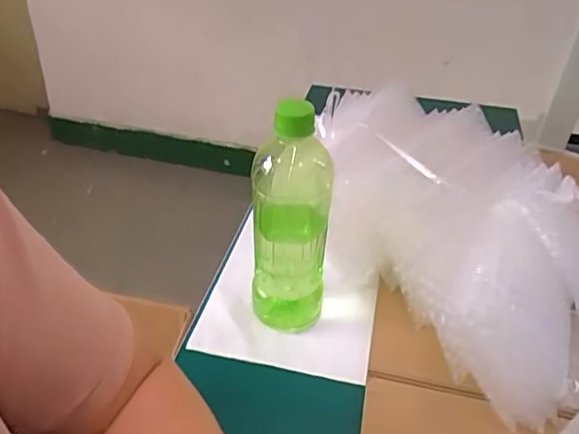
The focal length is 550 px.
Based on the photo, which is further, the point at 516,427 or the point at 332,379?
the point at 332,379

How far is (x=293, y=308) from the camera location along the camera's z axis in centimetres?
50.7

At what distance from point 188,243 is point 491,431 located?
4.757 feet

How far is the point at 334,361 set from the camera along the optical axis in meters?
0.47

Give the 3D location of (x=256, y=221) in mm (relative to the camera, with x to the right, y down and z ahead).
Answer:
(-27, 3, 444)

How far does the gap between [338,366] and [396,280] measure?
3.78 inches

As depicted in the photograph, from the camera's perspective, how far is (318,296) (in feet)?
1.63

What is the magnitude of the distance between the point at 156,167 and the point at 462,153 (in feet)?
4.55

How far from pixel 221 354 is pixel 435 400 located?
0.18 metres

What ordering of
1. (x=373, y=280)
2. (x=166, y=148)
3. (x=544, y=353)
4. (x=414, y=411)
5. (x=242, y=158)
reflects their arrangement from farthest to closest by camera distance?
(x=166, y=148) → (x=242, y=158) → (x=373, y=280) → (x=414, y=411) → (x=544, y=353)

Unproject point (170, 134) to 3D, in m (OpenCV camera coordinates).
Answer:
(-0.374, -0.258, 1.718)

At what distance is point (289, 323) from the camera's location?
51.0 centimetres

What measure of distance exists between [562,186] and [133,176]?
5.124ft

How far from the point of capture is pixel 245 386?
485 millimetres

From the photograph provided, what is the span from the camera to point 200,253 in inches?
70.34

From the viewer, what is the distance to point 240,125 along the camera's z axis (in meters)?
1.52

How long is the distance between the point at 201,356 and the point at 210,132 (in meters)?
1.22

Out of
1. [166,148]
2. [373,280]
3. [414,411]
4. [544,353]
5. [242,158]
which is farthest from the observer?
[166,148]

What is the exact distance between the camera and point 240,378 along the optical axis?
0.48 m

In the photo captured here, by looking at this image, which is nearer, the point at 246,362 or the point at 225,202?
the point at 246,362

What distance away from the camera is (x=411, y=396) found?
444mm

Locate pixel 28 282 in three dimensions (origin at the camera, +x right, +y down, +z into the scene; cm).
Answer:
(-13.0, 3.3, 27.3)

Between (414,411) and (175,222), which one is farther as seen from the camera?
(175,222)
